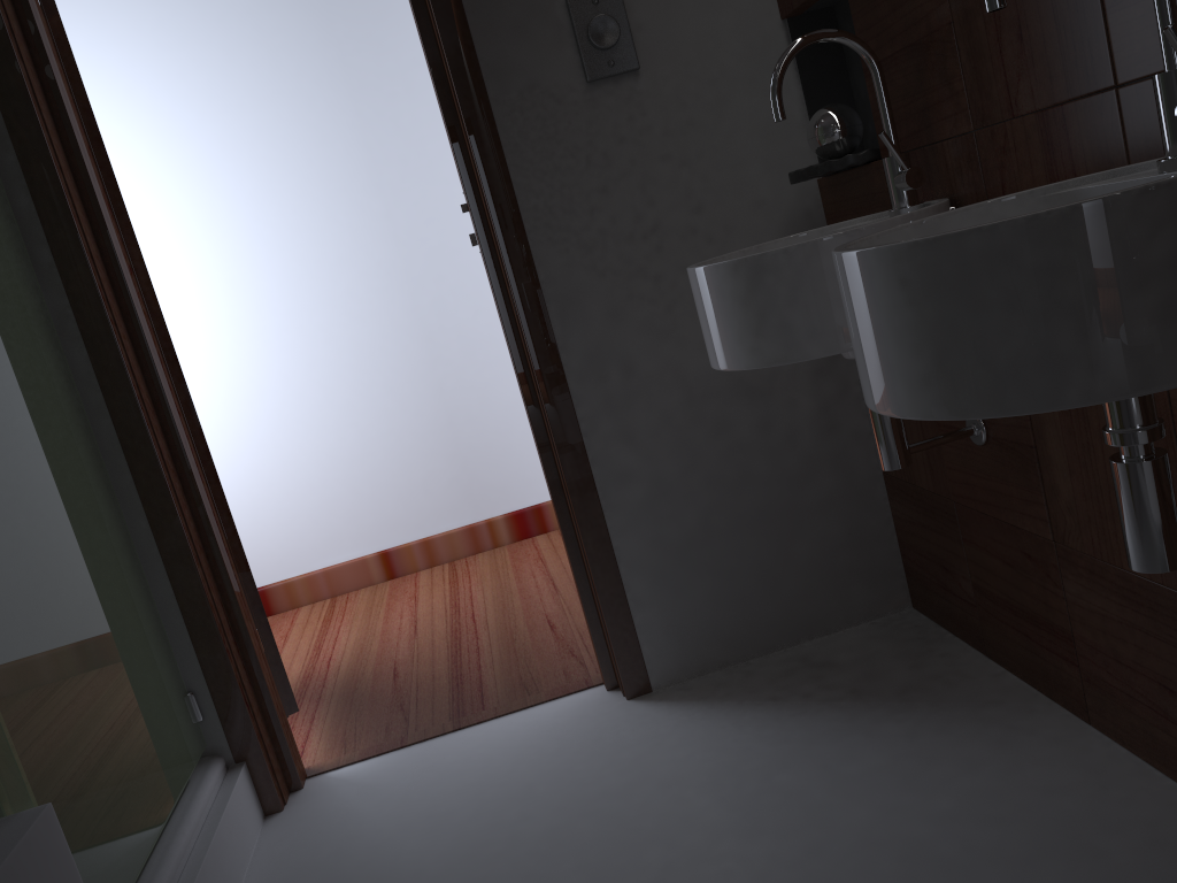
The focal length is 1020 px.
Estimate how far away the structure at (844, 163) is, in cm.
192.8
